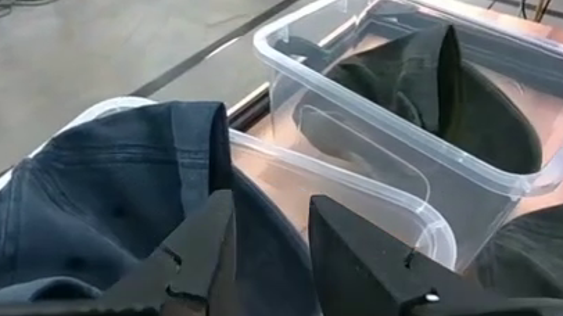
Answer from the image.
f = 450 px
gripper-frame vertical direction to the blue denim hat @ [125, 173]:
down
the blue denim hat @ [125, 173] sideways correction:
left: 8.3 cm
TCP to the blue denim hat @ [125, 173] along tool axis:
17.0 cm
